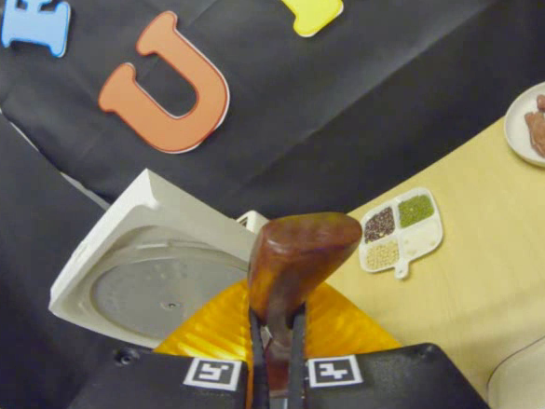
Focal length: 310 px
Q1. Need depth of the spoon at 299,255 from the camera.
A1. 7.9 centimetres

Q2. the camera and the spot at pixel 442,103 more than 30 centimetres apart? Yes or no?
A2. yes

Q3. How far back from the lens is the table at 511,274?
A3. 29.9 centimetres

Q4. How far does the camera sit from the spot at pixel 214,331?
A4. 9.8 centimetres

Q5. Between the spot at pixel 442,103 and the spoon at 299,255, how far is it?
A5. 62.0 centimetres

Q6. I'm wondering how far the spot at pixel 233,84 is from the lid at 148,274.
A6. 49.7 centimetres

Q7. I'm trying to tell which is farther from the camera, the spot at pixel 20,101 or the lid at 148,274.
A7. the spot at pixel 20,101

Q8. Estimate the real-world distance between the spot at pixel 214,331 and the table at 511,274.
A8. 40.0 centimetres

